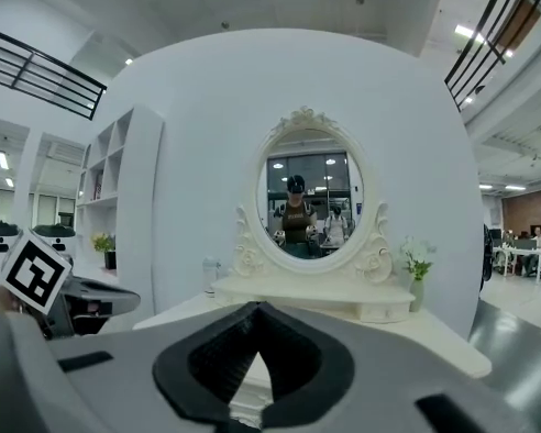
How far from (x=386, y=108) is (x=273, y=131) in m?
0.554

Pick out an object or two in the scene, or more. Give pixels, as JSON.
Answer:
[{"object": "mirror", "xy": [308, 203]}]

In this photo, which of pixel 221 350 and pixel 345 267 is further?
pixel 345 267

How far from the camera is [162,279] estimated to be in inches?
34.99

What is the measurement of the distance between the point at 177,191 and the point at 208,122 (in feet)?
1.501

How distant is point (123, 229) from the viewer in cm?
75.1

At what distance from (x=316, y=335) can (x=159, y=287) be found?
1180mm

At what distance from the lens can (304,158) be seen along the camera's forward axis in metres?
0.716

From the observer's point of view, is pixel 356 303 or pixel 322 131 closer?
pixel 356 303

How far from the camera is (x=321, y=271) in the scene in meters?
0.618

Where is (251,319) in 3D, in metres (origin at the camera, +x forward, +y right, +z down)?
(0.089, -0.011, 0.062)

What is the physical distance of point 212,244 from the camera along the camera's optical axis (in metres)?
0.797

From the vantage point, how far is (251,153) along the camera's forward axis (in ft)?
2.537

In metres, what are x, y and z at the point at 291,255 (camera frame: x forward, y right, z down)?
(0.684, 0.091, 0.164)

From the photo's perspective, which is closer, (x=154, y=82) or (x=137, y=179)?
(x=137, y=179)

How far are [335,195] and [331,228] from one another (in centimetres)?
13.9

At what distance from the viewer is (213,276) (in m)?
0.687

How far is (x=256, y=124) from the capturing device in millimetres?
779
